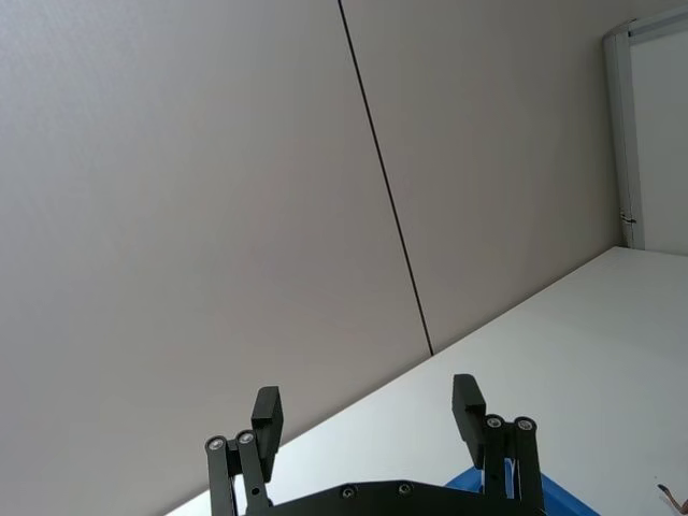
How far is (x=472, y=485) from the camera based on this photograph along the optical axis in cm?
31.2

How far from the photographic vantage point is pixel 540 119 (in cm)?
62.9

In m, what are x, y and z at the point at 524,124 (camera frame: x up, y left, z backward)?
(0.186, -0.261, -0.616)

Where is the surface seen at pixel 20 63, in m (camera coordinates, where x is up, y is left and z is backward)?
(0.160, 0.278, -0.359)

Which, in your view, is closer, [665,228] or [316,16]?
[316,16]

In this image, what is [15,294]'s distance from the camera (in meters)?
0.380

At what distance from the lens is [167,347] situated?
0.446 m

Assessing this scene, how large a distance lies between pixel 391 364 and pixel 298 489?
20.1 centimetres

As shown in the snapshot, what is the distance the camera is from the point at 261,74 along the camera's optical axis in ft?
1.476

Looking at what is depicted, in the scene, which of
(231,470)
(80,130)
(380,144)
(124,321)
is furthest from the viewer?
(380,144)

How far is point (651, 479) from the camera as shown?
1.159 feet

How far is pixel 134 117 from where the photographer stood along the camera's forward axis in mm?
402

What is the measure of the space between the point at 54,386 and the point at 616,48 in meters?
0.842

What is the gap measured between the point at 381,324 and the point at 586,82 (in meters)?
0.496

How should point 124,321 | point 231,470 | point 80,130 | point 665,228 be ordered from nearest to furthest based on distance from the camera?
point 231,470, point 80,130, point 124,321, point 665,228

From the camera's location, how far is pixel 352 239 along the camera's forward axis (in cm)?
52.5

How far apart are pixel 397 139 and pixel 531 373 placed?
332 mm

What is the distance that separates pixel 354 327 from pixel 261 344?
12.1cm

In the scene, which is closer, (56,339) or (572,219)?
(56,339)

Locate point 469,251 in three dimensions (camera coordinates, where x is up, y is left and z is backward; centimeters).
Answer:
(0.1, -17.8, -61.2)

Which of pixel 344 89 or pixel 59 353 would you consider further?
pixel 344 89

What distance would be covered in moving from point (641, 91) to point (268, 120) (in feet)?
1.813

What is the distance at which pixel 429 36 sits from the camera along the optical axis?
20.76 inches
